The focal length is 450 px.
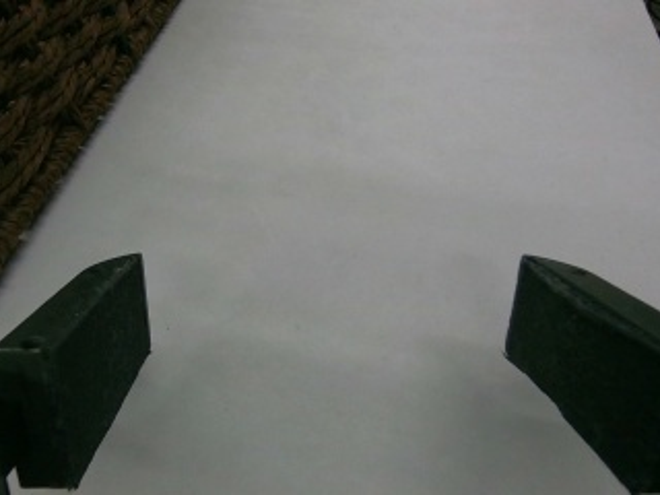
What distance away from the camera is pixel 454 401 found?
102 mm

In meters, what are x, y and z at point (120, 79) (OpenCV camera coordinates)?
(-0.076, -0.061, 0.155)

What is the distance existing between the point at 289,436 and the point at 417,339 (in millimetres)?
38

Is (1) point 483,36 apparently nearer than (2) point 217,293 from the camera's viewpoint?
No

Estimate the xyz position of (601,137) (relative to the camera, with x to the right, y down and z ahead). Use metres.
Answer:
(0.090, -0.037, 0.158)

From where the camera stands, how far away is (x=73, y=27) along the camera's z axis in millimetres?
132

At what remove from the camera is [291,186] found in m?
0.14

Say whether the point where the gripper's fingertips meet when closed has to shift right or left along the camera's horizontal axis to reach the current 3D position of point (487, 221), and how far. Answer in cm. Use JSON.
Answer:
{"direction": "right", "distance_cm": 4.7}

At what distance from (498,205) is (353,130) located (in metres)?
0.05

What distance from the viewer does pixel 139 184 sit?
13.4 centimetres

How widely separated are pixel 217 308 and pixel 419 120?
9.6 cm

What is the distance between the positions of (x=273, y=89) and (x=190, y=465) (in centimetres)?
12.8

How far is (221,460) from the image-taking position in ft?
0.30

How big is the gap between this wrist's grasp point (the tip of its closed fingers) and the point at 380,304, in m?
0.02

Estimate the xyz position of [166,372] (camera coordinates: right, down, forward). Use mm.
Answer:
(-38, 29, 101)

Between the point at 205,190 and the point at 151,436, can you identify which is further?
the point at 205,190

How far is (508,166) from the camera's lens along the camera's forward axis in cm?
14.7

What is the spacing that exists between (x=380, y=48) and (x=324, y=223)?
95 mm

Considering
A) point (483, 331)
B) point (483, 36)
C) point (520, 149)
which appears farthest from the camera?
point (483, 36)

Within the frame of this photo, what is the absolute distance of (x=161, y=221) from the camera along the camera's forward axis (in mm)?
126

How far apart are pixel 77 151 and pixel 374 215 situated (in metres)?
0.09

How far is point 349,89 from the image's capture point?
16.7cm

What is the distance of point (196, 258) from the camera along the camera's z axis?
0.392 ft

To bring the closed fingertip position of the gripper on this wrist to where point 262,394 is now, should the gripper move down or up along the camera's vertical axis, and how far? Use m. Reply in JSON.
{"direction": "down", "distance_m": 0.027}

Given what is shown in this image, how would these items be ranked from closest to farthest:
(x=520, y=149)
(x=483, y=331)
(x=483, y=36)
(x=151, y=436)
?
(x=151, y=436) < (x=483, y=331) < (x=520, y=149) < (x=483, y=36)

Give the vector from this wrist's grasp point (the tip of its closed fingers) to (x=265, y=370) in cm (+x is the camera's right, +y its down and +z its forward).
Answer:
(-1.3, 2.2, -1.0)

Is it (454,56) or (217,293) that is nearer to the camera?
(217,293)
